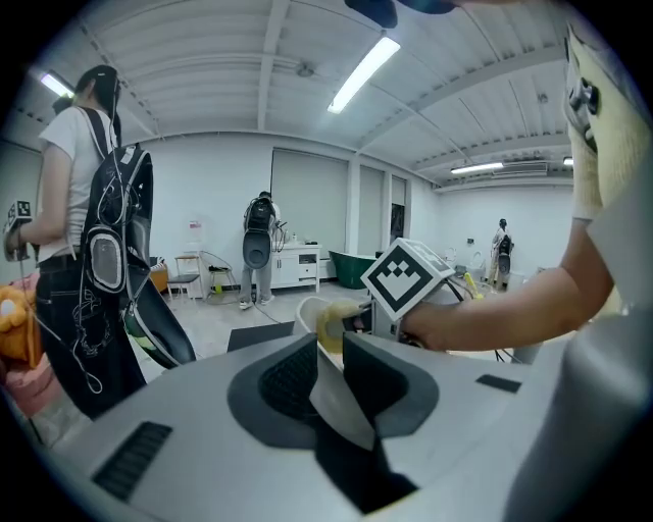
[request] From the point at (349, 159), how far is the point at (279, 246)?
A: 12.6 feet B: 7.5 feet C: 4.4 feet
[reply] B
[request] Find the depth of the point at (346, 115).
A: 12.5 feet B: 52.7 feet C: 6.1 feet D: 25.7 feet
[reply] C
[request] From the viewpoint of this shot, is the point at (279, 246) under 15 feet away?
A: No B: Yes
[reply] B
